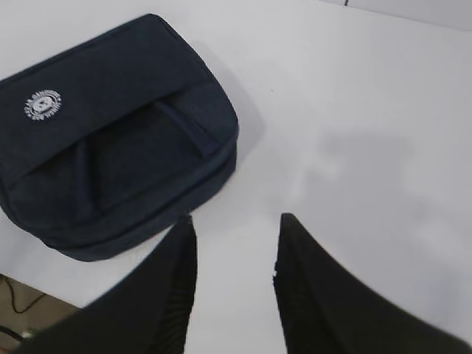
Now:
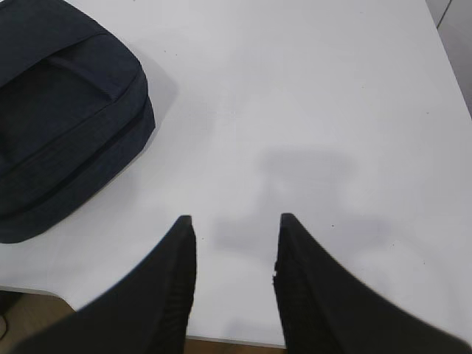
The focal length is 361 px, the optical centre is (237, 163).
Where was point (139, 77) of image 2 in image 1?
[233, 137]
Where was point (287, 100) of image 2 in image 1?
[378, 168]
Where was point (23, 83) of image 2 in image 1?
[124, 120]
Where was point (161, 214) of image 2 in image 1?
[223, 267]
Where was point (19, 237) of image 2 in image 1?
[93, 258]
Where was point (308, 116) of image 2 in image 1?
[399, 193]
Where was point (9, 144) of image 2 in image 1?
[102, 187]
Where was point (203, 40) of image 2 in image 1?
[302, 78]
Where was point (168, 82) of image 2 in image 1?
[257, 120]
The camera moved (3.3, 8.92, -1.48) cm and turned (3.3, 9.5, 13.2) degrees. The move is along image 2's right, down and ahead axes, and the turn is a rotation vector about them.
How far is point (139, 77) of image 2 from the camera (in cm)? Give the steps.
In image 1: (233, 137)
Lens distortion: small
Corrected for the turn = (233, 137) rotated by (-3.3, -9.5, -13.2) degrees = (170, 166)
Parallax in y = 166 − 77 = 89 px
Pixels from centre = 166 − 163 = 3 px
Depth = (focal length × move down − pixels from centre × move ahead) ÷ parallax = (361 × 8.92 − 3 × (-1.48)) ÷ 89 = (3220.12 − (-4.44)) ÷ 89 = 3224.56 ÷ 89 = 36.2 cm
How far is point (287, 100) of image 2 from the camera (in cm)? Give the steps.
In image 1: (378, 168)
Lens distortion: small
Corrected for the turn = (378, 168) rotated by (-3.3, -9.5, -13.2) degrees = (313, 164)
Parallax in y = 164 − 100 = 64 px
Pixels from centre = 164 − 163 = 1 px
Depth = (focal length × move down − pixels from centre × move ahead) ÷ parallax = (361 × 8.92 − 1 × (-1.48)) ÷ 64 = (3220.12 − (-1.48)) ÷ 64 = 3221.6 ÷ 64 = 50.3 cm
